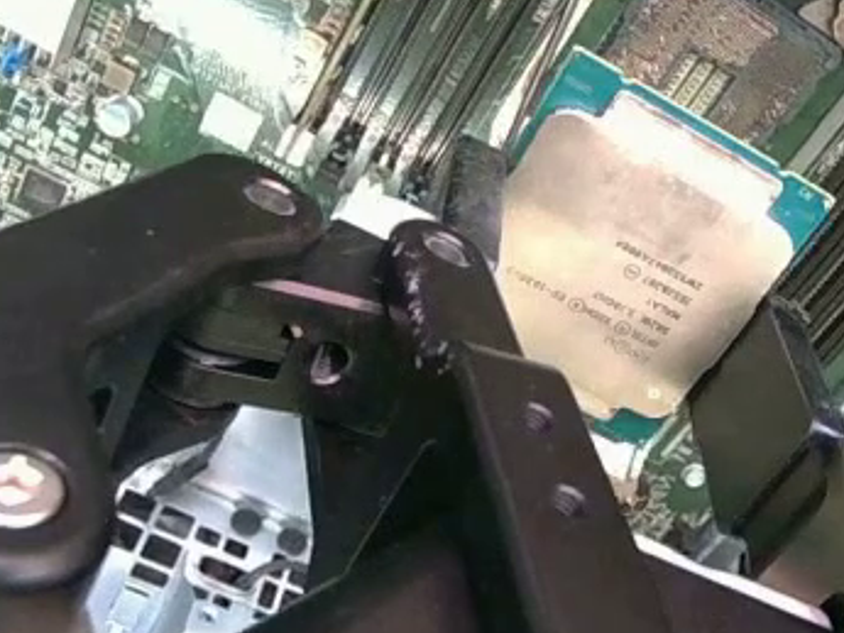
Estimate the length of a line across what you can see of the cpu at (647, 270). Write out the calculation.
True span ≈ 4.2 cm
Edge pixels: (505, 187), (742, 326)
Span in the image = √((742 - 505)² + (326 - 187)²) = 275 px
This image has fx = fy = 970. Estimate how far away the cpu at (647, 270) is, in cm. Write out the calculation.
Depth = focal length × true span / span in the image = 970 × 4.2 / 275 = 14.8 cm
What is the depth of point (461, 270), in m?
0.109
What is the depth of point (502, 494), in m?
0.074
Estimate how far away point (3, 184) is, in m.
0.259
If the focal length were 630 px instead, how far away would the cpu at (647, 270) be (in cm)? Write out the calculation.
Depth = focal length × true span / span in the image = 630 × 4.2 / 275 = 9.6 cm
